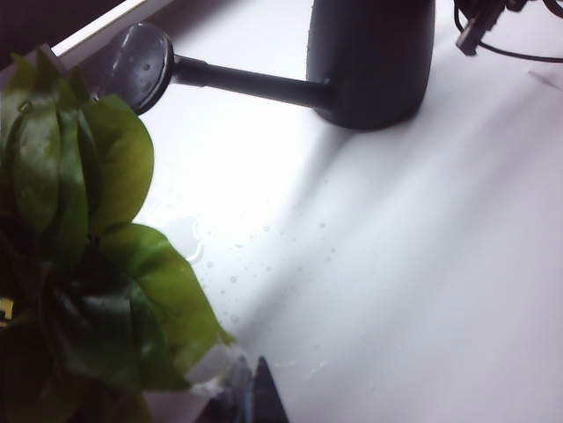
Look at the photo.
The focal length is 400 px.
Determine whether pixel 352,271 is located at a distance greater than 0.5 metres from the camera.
Nope
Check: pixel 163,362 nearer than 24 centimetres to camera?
Yep
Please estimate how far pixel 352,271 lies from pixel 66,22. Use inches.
Looks like 19.1 inches.
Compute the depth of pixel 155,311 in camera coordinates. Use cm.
It's roughly 16.6 centimetres from the lens.
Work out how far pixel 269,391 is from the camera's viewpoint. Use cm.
Somewhere near 8.3 centimetres.
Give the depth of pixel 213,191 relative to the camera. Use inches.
17.1 inches, roughly.
